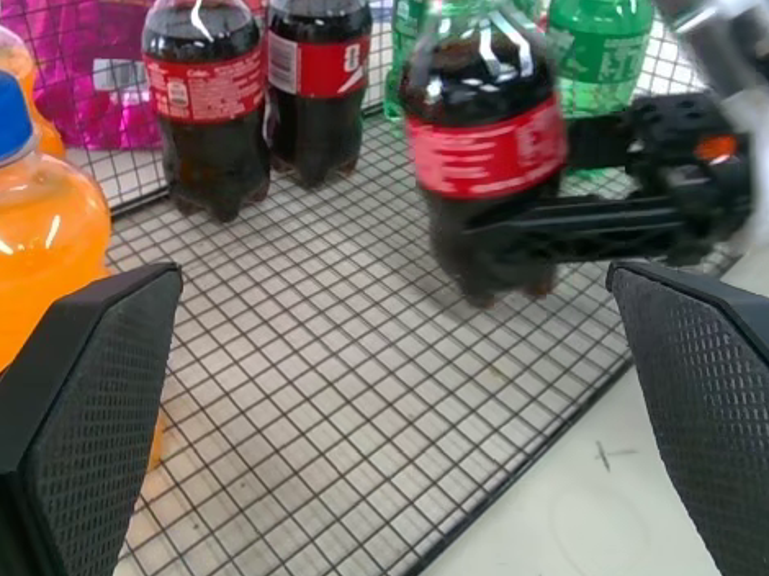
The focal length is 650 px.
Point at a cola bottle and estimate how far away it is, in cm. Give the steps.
Position in the image: (476, 94)
Endpoints: (408, 128), (555, 99)
Size in pixels = sqrt((555 - 408)^2 + (128 - 99)^2) = 150 px
Real size ≈ 5.7 cm
Distance from the camera = focal length * real size / size in pixels = 650 * 5.7 / 150 = 24.7 cm
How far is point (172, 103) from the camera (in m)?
0.324
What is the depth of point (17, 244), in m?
0.169
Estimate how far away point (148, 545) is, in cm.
22.6
